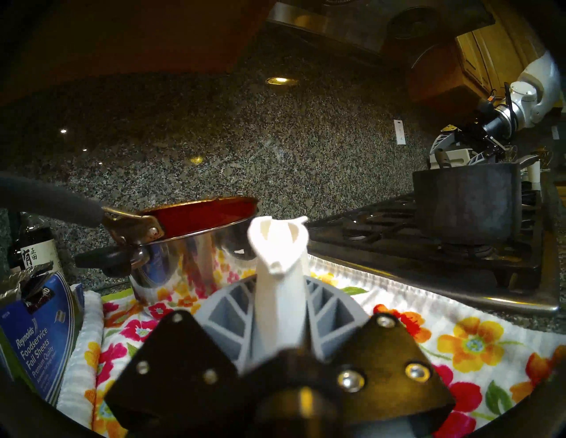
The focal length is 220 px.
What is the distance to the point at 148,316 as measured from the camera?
0.249 m

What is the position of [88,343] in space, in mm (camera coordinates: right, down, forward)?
(-200, 128, 174)

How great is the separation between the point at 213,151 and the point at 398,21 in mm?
790

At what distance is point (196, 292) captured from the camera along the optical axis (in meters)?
0.237

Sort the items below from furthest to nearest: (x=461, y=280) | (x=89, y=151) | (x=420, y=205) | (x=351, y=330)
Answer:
(x=89, y=151) → (x=420, y=205) → (x=461, y=280) → (x=351, y=330)

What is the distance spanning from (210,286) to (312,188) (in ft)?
1.607

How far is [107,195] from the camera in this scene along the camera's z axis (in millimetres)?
398

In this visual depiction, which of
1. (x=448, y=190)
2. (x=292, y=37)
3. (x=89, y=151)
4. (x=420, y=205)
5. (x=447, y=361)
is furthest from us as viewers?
(x=292, y=37)

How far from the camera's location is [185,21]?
11.94 inches

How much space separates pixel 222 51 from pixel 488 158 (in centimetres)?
58.6

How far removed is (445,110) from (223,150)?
1290 millimetres

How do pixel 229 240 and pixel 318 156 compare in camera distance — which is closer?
pixel 229 240

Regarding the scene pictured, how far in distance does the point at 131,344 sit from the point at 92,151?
0.402m

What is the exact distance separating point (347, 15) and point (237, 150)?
1.914 ft

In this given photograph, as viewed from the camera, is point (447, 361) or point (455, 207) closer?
point (447, 361)

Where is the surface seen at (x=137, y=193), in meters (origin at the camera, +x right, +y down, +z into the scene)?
(-0.309, -0.056, 0.428)

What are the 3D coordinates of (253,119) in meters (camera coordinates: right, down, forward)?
(-0.077, -0.269, 0.557)

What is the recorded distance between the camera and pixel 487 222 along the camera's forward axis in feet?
0.680

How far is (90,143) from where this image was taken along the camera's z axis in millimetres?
373

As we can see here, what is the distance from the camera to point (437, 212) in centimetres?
24.8

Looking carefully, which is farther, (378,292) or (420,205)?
(420,205)

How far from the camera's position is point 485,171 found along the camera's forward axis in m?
0.200

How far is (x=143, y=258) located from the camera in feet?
0.689
